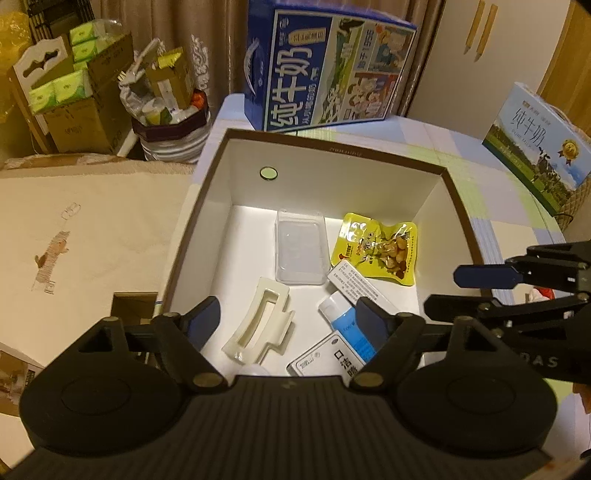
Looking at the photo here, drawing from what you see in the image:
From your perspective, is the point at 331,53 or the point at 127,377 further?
the point at 331,53

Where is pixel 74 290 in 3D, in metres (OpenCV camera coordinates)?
(-0.519, 0.136, 0.506)

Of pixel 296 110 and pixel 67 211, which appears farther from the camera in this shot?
pixel 67 211

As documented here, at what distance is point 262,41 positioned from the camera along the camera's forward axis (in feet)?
1.03

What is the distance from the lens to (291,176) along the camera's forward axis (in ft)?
0.98

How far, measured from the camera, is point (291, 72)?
0.35 m

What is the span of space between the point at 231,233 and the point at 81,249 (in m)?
0.54

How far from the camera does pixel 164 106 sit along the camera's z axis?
0.79 meters

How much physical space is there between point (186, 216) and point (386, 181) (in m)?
0.24

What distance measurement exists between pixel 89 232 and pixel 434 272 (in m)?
0.78

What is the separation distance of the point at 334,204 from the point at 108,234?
595mm

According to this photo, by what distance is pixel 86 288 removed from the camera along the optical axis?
20.21 inches

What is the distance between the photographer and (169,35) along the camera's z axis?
1065mm

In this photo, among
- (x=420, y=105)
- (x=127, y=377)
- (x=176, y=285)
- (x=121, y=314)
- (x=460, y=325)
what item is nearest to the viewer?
(x=127, y=377)

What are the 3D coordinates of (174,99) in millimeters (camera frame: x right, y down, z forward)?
(-391, -460, 803)

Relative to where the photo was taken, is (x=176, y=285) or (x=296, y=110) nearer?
(x=176, y=285)

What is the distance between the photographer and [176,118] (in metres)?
0.83

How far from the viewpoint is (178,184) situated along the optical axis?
72.2 cm

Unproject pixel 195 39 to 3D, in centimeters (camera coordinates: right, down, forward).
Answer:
(-49.1, -101.9, 111.6)

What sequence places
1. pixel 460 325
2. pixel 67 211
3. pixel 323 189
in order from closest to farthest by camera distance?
pixel 460 325 → pixel 323 189 → pixel 67 211

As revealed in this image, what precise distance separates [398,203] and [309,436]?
1.017 feet

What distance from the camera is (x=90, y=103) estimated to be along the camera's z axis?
0.64 m

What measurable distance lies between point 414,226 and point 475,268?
0.499 ft
